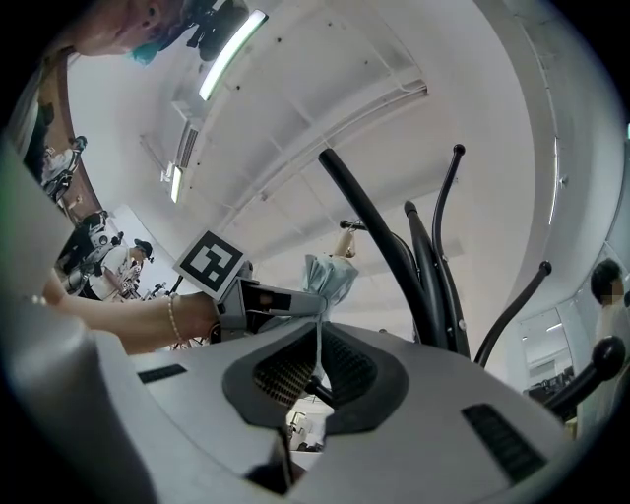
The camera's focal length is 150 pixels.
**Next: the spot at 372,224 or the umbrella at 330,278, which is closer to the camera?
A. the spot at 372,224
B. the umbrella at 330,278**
A

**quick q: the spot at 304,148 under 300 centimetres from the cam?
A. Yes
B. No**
A

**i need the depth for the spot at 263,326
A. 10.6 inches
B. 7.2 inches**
B

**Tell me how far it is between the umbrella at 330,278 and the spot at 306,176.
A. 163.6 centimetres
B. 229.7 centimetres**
B

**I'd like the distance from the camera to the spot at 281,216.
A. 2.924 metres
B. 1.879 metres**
A

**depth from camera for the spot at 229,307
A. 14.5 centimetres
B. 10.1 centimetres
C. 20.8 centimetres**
A

